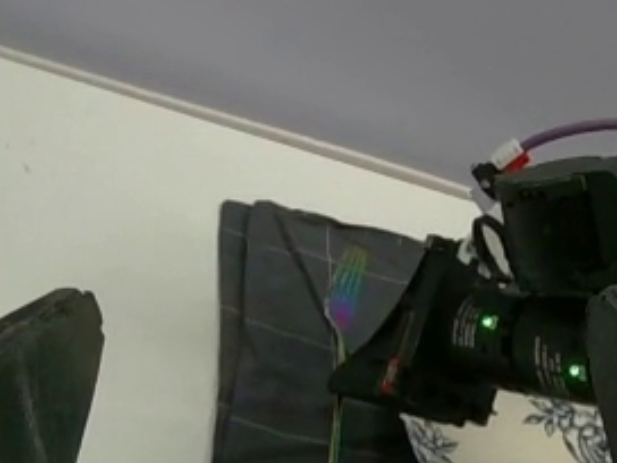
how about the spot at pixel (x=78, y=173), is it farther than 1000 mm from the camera No.
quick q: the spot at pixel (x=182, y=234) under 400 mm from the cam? No.
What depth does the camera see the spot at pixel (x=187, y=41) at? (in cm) Roughly 79.1 cm.
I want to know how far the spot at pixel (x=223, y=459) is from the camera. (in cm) 53.1 cm, roughly.
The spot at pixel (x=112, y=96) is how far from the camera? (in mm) Roughly 780 mm from the viewpoint.
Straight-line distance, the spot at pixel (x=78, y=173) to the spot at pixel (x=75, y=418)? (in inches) I get 22.2 in.
